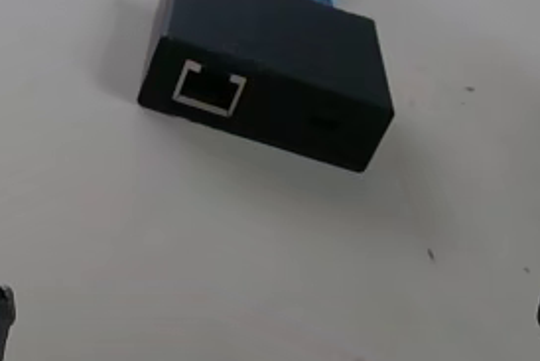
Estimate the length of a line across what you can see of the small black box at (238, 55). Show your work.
Actual size ≈ 5.8 cm
Opposite edges: (154, 27), (393, 107)
Size in pixels = √((393 − 154)² + (107 − 27)²) = 252 px
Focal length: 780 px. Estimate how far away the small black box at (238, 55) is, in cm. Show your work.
Distance = focal length × actual size / size in pixels = 780 × 5.8 / 252 = 18.0 cm
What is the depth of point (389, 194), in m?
0.188
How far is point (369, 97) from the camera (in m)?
0.181
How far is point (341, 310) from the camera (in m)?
0.154
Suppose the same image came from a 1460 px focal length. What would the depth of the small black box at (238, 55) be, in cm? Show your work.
Distance = focal length × actual size / size in pixels = 1460 × 5.8 / 252 = 33.6 cm
